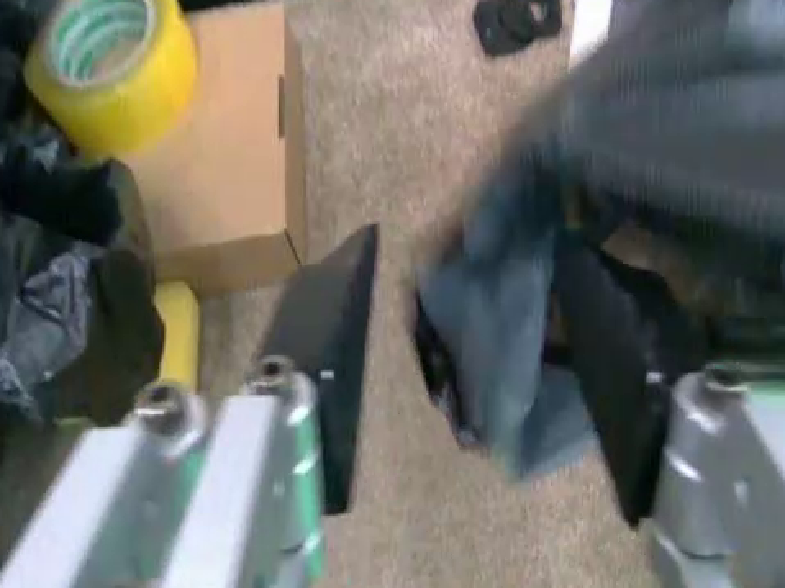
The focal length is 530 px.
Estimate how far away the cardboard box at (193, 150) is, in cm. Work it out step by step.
Real span ~ 13.4 cm
Opposite edges: (131, 154), (303, 145)
Apparent span = sqrt((303 - 131)**2 + (154 - 145)**2) = 172 px
Distance from the camera = focal length * real span / apparent span = 530 * 13.4 / 172 = 41.3 cm
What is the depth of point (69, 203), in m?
0.324
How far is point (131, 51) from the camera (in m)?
0.414
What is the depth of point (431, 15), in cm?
53.2
